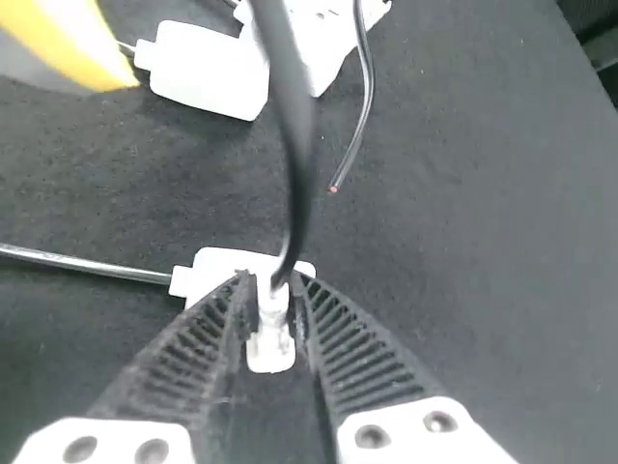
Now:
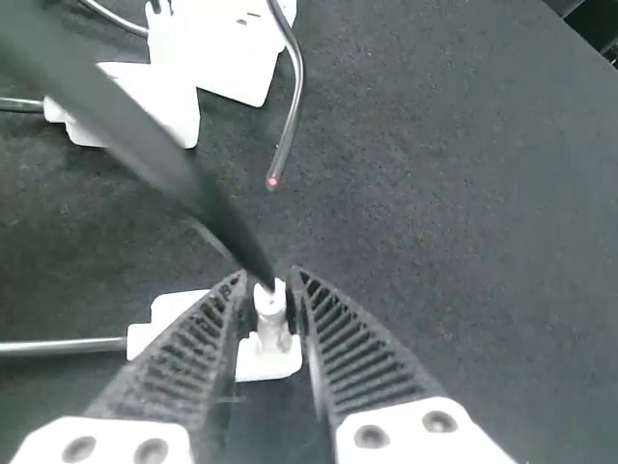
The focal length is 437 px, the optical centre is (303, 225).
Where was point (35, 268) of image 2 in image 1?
[100, 194]
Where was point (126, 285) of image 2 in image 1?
[172, 229]
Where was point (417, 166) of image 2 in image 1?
[436, 186]
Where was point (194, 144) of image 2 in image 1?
[253, 118]
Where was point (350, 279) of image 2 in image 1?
[355, 270]
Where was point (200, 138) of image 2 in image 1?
[260, 114]
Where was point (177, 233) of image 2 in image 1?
[222, 194]
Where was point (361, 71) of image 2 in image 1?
[411, 85]
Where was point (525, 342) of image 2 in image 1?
[482, 358]
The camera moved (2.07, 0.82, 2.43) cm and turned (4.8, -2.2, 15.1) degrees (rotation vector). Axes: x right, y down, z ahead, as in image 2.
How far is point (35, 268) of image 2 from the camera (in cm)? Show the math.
In image 1: (100, 194)
Lens distortion: small
Without the rotation = (100, 194) rotated by (-4.8, 2.2, -15.1) degrees = (123, 281)
Shift in x = 123 - 35 = 88 px
Pixels from centre = 123 - 303 = -180 px
Depth = (focal length * move right - pixels from centre * move ahead) / shift = (437 * 2.07 - (-180) * 2.43) / 88 = (904.59 - (-437.4)) / 88 = 1341.99 / 88 = 15.2 cm
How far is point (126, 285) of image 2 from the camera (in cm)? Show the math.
In image 1: (172, 229)
Lens distortion: small
Without the rotation = (172, 229) rotated by (-4.8, 2.2, -15.1) degrees = (199, 297)
Shift in x = 199 - 126 = 73 px
Pixels from centre = 199 - 303 = -104 px
Depth = (focal length * move right - pixels from centre * move ahead) / shift = (437 * 2.07 - (-104) * 2.43) / 73 = (904.59 - (-252.72)) / 73 = 1157.31 / 73 = 15.9 cm
